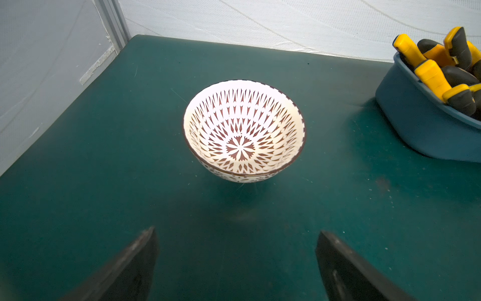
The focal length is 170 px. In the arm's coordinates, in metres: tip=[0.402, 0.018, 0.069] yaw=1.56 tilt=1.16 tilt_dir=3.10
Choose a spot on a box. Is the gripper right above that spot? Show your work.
Box: pixel (416, 122)
Going straight down, the gripper lands at: (233, 258)
Offset right in the picture ≈ 0.225 m
Offset up in the picture ≈ 0.132 m
Picture right, in the arm's axes = (cos(yaw), sin(yaw)) = (cos(1.56), sin(1.56)) = (0.011, 1.000)
Picture up, in the arm's axes = (-sin(yaw), cos(yaw)) = (-1.000, 0.011)
Move = offset right · picture right + offset up · picture up = 0.225 · (0.011, 1.000) + 0.132 · (-1.000, 0.011) = (-0.130, 0.226) m
Goal = tip + move = (0.402, 0.018) + (-0.130, 0.226) = (0.272, 0.244) m
Distance to move = √((-0.130)² + 0.226²) = 0.261 m
Lined up (within 0.02 m)? 0.261 ≥ 0.02, so no
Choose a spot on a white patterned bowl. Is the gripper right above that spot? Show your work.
White patterned bowl: pixel (244, 130)
Going straight down, the gripper lands at: (233, 258)
Offset right in the picture ≈ 0.011 m
Offset up in the picture ≈ 0.121 m
Picture right, in the arm's axes = (cos(yaw), sin(yaw)) = (cos(1.56), sin(1.56)) = (0.011, 1.000)
Picture up, in the arm's axes = (-sin(yaw), cos(yaw)) = (-1.000, 0.011)
Move = offset right · picture right + offset up · picture up = 0.011 · (0.011, 1.000) + 0.121 · (-1.000, 0.011) = (-0.121, 0.012) m
Goal = tip + move = (0.402, 0.018) + (-0.121, 0.012) = (0.281, 0.030) m
Distance to move = √((-0.121)² + 0.012²) = 0.122 m
Lined up (within 0.02 m)? 0.122 ≥ 0.02, so no
